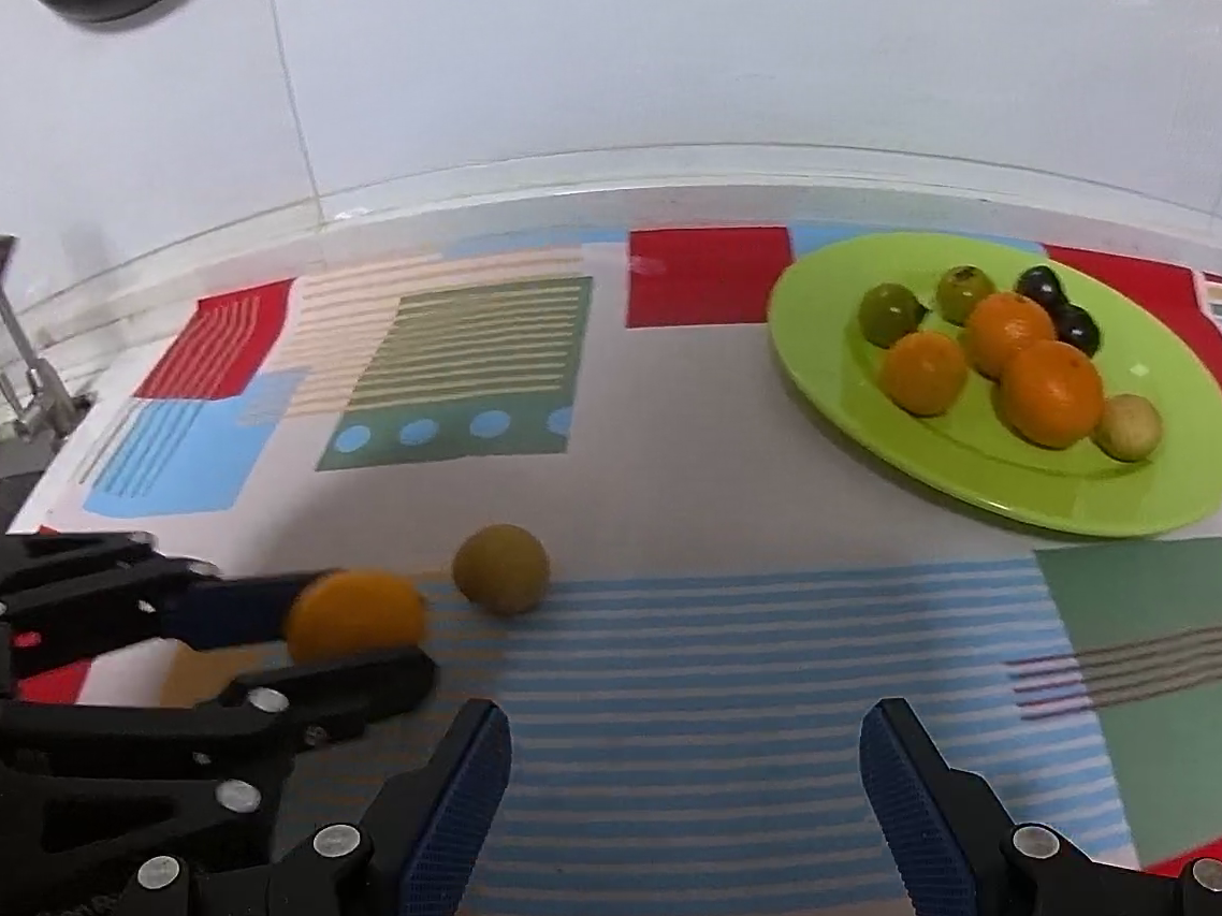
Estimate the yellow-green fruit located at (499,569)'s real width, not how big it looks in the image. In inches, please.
1.0 inches

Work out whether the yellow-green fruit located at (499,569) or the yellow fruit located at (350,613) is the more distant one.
The yellow-green fruit

